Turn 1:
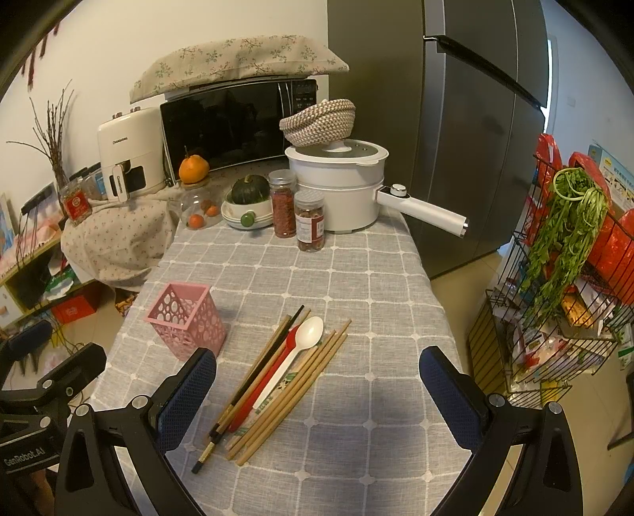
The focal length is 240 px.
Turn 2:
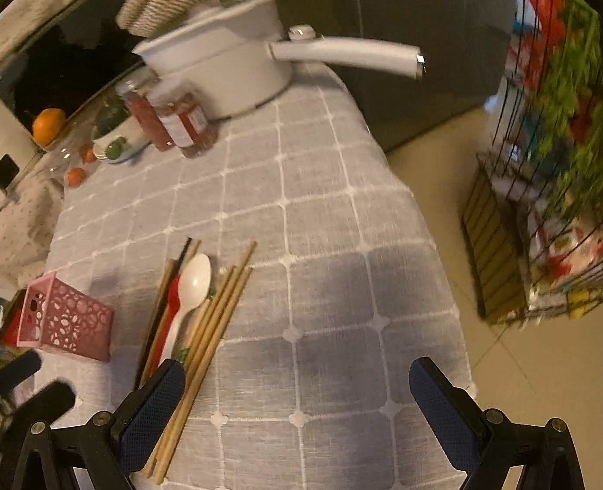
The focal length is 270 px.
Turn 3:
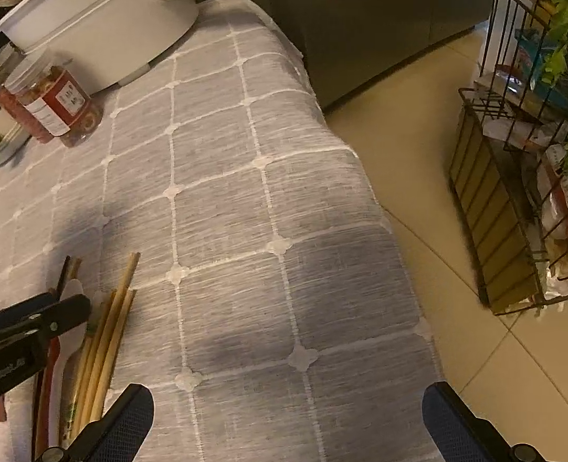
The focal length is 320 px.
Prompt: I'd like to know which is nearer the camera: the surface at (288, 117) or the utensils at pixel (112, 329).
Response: The utensils at pixel (112, 329)

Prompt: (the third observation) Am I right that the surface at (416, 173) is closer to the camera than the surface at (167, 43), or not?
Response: No

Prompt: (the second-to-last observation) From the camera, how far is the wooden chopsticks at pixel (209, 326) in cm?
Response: ~22.5 cm

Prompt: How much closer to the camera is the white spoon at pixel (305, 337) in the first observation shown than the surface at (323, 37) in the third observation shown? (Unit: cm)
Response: 15.2 cm

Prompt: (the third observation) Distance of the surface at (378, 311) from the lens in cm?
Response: ~17.0 cm

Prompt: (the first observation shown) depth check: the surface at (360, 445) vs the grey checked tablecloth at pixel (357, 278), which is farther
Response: The grey checked tablecloth at pixel (357, 278)

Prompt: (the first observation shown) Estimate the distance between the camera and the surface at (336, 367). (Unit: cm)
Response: ~31.8 cm

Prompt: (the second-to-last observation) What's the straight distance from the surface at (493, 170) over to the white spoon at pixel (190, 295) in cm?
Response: ~49.5 cm

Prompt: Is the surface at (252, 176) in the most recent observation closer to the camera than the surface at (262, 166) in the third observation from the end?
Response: Yes

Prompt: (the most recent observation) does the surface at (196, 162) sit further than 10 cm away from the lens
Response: Yes

